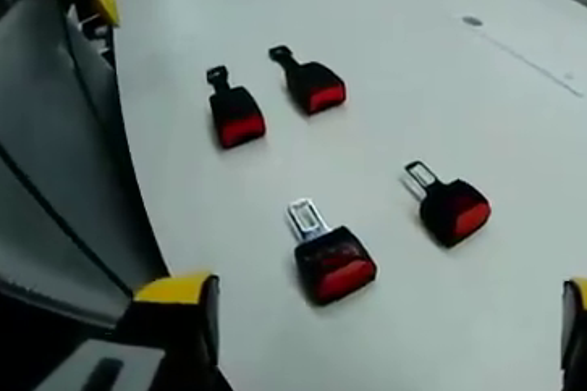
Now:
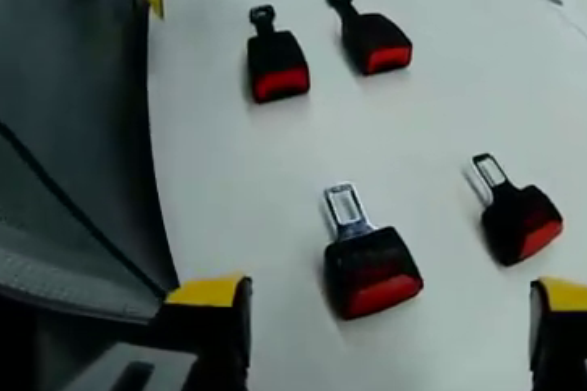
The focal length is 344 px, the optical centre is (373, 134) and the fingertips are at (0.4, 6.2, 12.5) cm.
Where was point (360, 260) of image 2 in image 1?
[323, 255]
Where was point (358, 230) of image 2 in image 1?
[318, 233]
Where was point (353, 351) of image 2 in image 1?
[326, 331]
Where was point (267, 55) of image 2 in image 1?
[227, 109]
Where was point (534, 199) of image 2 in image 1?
[461, 190]
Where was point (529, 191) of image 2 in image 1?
[456, 184]
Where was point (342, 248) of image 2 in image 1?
[307, 248]
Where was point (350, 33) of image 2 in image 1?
[293, 81]
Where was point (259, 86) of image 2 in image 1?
[224, 135]
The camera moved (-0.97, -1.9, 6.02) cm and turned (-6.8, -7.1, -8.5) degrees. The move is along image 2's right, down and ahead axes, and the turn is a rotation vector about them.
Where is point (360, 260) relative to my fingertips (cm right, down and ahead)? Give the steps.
Match in image 1: (323, 255)
Lens distortion: small
With the camera's turn undone = (323, 255) rotated by (6.8, 7.1, 8.5) degrees = (353, 204)
Parallax in y = 204 - 260 = -56 px
Pixels from centre = 204 - 134 = 70 px
Depth = (focal length * move down - pixels from centre * move ahead) / parallax = (344 * (-1.9) - 70 * 6.02) / (-56) = (-653.6 - 421.4) / (-56) = -1075 / (-56) = 19.2 cm
Right of the camera ~ -0.8 cm
Down from the camera ~ 7.4 cm
From the fingertips = (right, down, depth) - fingertips = (-0.8, 7.4, 19.2) - (0.4, 6.2, 12.5) = (-1.2, 1.2, 6.7) cm
Between the fingers? no
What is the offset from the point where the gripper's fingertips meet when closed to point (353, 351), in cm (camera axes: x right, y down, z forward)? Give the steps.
Match in image 1: (326, 331)
Lens distortion: too large to triangulate
Estimated depth ~ 17.4 cm
Right of the camera ~ -1.2 cm
Down from the camera ~ 12.9 cm
From the fingertips = (right, down, depth) - fingertips = (-1.2, 12.9, 17.4) - (0.4, 6.2, 12.5) = (-1.6, 6.7, 4.9) cm
Between the fingers? no
